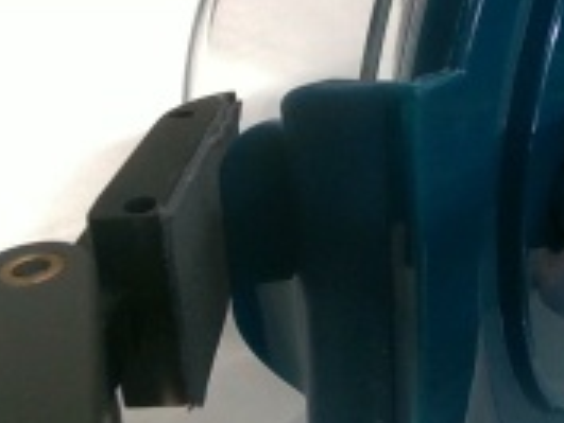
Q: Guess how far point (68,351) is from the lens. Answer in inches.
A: Approximately 2.6 in.
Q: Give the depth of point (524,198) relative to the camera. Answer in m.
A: Approximately 0.096 m.
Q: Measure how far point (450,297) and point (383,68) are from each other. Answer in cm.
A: Approximately 3.2 cm.
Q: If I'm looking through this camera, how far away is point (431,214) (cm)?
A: Approximately 8.3 cm.
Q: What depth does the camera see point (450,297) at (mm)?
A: Approximately 90 mm.
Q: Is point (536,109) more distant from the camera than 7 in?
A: No.
